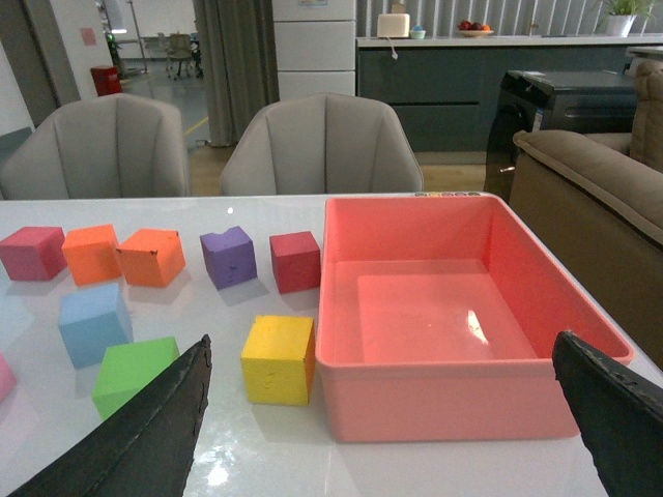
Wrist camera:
Input: What's the camera depth reading for the surface at (x=149, y=125)?
Output: 104.7 cm
Input: Find a pink bin and give the pixel.
Output: (x=440, y=404)
Input: I want to know how far the surface at (x=108, y=274) is from the camera.
Output: 60.4 cm
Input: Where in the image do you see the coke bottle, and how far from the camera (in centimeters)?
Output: No coke bottle in view, so I can't say.
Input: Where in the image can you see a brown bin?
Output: The camera can't see the brown bin from here.
